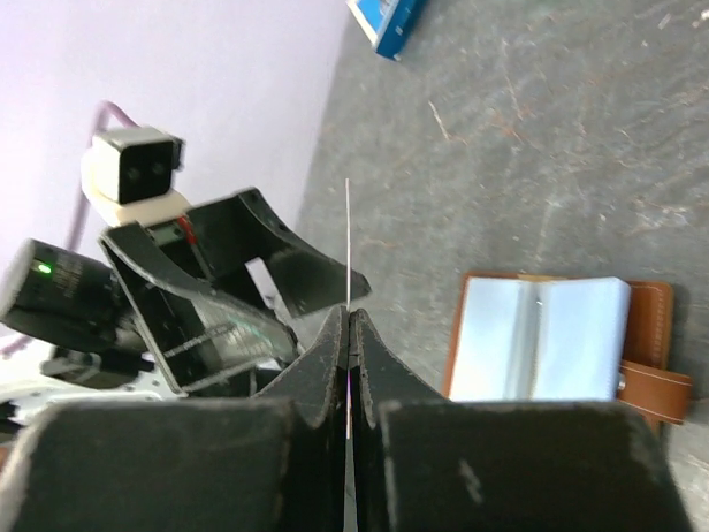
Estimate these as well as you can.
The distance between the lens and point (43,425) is three centimetres.
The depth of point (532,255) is thirty centimetres.
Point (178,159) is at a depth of thirty centimetres.
